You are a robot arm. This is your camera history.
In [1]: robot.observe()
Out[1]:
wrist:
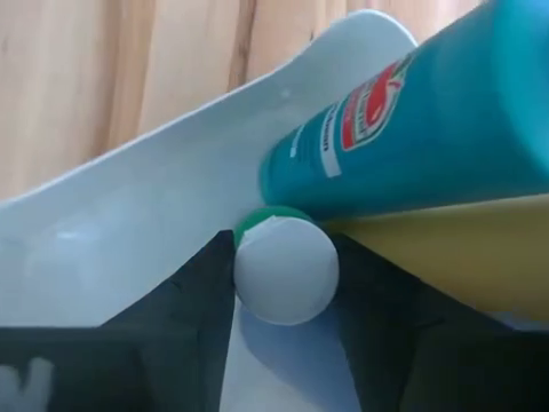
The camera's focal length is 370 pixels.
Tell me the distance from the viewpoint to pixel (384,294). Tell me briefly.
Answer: Roughly 7.2 cm.
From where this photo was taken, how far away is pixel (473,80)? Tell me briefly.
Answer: The camera is 7.2 cm from pixel (473,80).
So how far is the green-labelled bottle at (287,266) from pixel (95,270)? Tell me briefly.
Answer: Around 11.2 cm, point to point.
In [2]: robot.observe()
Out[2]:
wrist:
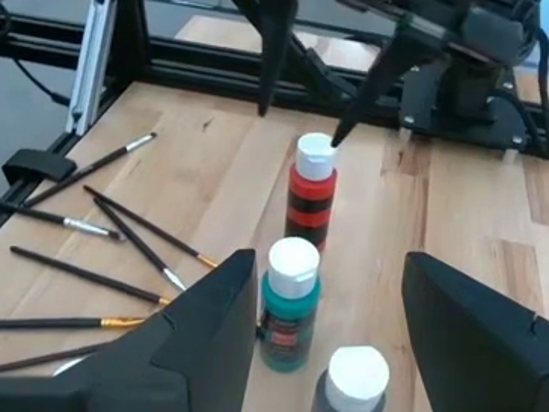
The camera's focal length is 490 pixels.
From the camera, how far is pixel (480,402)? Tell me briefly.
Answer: Around 7.1 cm.
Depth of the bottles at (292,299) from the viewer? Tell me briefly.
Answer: Somewhere near 26.7 cm.
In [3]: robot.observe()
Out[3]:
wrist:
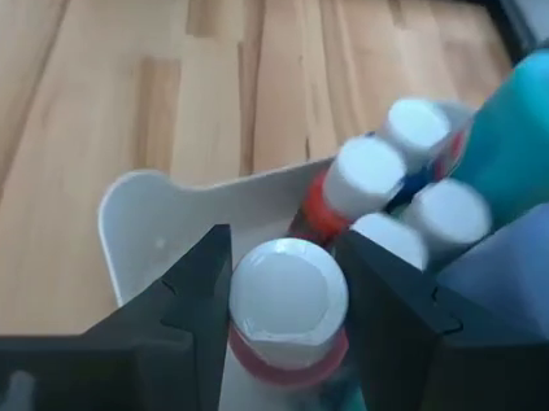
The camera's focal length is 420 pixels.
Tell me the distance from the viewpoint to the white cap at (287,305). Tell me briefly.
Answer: It's 8.8 cm away.
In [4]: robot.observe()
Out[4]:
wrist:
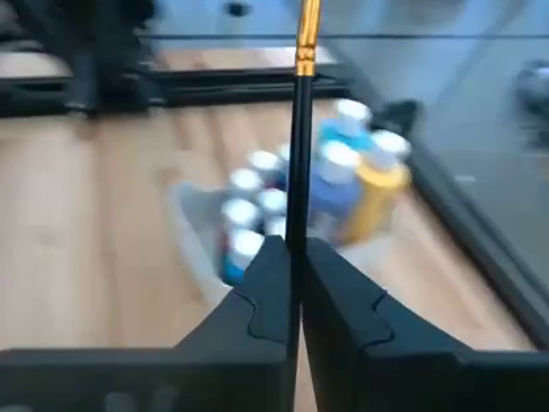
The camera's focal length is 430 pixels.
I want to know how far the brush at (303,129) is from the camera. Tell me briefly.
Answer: Around 10.3 cm.
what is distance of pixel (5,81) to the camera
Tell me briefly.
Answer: 58.8 cm.
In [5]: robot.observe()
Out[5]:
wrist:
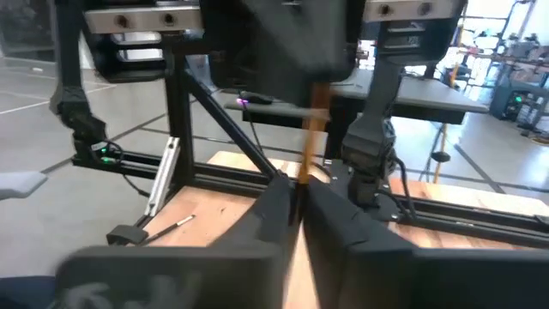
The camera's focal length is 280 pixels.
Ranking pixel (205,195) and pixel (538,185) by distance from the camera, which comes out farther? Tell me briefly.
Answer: Pixel (538,185) is more distant.
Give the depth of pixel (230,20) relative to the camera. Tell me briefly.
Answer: Estimated at 10.9 cm.
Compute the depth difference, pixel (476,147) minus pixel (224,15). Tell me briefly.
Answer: Pixel (476,147) sits 306.4 cm further back.
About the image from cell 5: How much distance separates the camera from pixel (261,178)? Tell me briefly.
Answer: The camera is 58.8 cm from pixel (261,178).
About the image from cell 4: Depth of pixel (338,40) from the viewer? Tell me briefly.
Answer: 295.1 cm from the camera.
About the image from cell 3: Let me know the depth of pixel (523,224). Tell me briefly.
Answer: Maybe 11.5 cm.
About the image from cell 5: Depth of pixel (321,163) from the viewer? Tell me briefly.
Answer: I'd estimate 70.3 cm.
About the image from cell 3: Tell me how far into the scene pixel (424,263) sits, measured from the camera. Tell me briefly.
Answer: It's 14.2 cm away.
